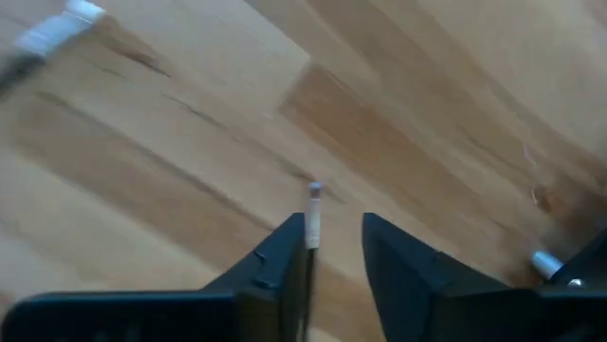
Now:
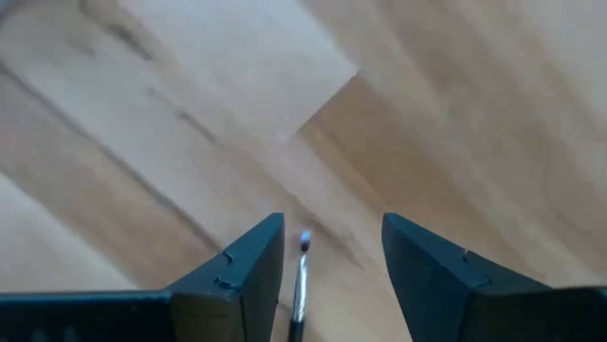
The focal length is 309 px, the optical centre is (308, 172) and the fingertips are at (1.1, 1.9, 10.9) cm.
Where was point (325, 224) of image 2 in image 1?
[311, 175]
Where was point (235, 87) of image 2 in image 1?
[227, 85]
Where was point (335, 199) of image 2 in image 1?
[314, 156]
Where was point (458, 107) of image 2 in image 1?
[386, 74]
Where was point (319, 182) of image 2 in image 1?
[300, 145]
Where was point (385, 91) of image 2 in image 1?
[333, 70]
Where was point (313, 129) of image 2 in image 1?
[288, 106]
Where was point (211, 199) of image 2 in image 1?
[224, 172]
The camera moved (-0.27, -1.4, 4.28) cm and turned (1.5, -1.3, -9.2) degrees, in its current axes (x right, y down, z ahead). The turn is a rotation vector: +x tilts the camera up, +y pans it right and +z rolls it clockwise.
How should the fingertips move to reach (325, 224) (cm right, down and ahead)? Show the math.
In image 1: (311, 175)
Lens distortion: small
With the camera's turn undone = (311, 175) rotated by (-1.5, 1.3, 9.2) degrees = (317, 184)
Parallax in y = 184 - 224 = -40 px
Pixels from centre = 184 - 172 = 12 px
Depth = (focal length * move down - pixels from centre * move ahead) / parallax = (309 * (-1.4) - 12 * 4.28) / (-40) = (-432.6 - 51.36) / (-40) = -483.96 / (-40) = 12.1 cm
Right of the camera = (x - centre x) * depth / focal length = (325 - 308) * 12.1 / 309 = 0.7 cm
Down from the camera = (y - centre y) * depth / focal length = (224 - 172) * 12.1 / 309 = 2.0 cm
From the fingertips = (right, down, depth) - fingertips = (0.7, 2.0, 12.1) - (1.1, 1.9, 10.9) = (-0.4, 0.1, 1.2) cm
Between the fingers? maybe
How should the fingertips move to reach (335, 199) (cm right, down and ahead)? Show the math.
In image 1: (314, 156)
Lens distortion: small
With the camera's turn undone = (314, 156) rotated by (-1.5, 1.3, 9.2) degrees = (323, 166)
Parallax in y = 166 - 199 = -33 px
Pixels from centre = 166 - 172 = -6 px
Depth = (focal length * move down - pixels from centre * move ahead) / parallax = (309 * (-1.4) - (-6) * 4.28) / (-33) = (-432.6 - (-25.68)) / (-33) = -406.92 / (-33) = 12.3 cm
Right of the camera = (x - centre x) * depth / focal length = (335 - 308) * 12.3 / 309 = 1.1 cm
Down from the camera = (y - centre y) * depth / focal length = (199 - 172) * 12.3 / 309 = 1.1 cm
From the fingertips = (right, down, depth) - fingertips = (1.1, 1.1, 12.3) - (1.1, 1.9, 10.9) = (0.0, -0.8, 1.4) cm
Between the fingers? no
